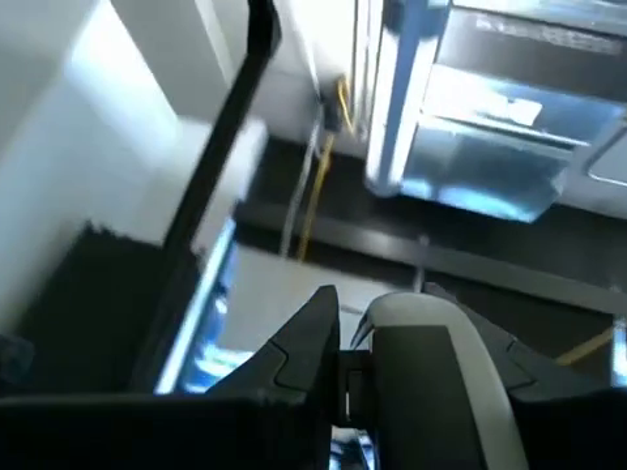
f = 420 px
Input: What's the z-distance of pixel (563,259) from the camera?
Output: 2994 mm
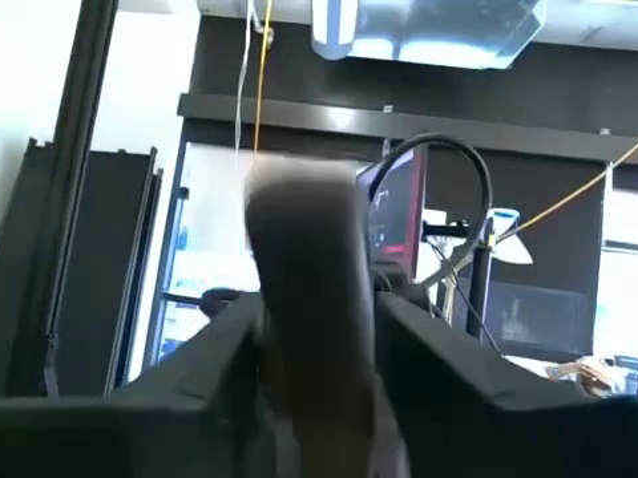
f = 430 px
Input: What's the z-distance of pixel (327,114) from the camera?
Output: 2935 mm
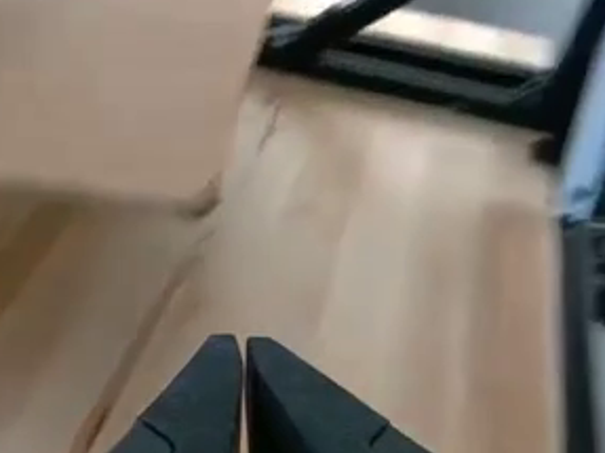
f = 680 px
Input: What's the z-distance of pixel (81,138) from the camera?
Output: 245 mm
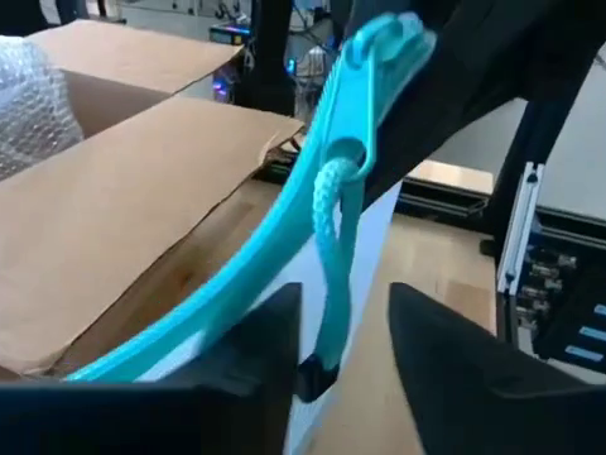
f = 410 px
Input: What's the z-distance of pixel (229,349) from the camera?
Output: 68 mm
